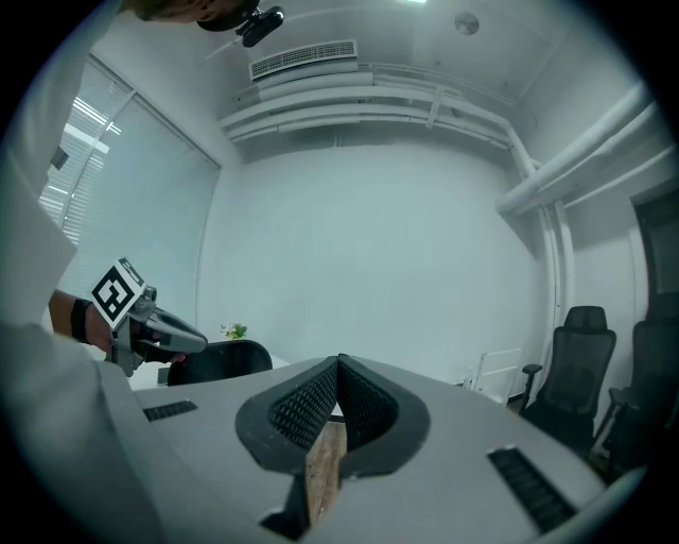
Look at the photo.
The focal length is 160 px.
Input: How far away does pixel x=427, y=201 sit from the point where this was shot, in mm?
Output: 1236 mm
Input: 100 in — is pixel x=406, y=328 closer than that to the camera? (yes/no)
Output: yes
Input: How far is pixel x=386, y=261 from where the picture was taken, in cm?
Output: 123.3 cm
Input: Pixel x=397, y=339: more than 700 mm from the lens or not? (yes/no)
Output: yes
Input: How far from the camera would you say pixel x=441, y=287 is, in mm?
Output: 1158 mm
